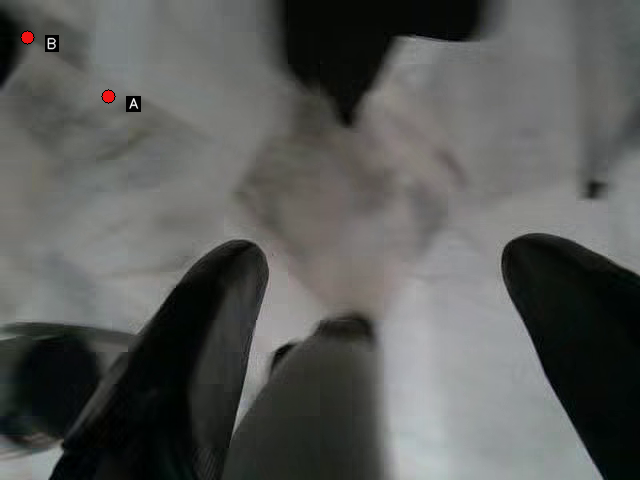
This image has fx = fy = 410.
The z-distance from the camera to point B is 82 cm.
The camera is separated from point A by 81 cm.
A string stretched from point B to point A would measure 21 cm.
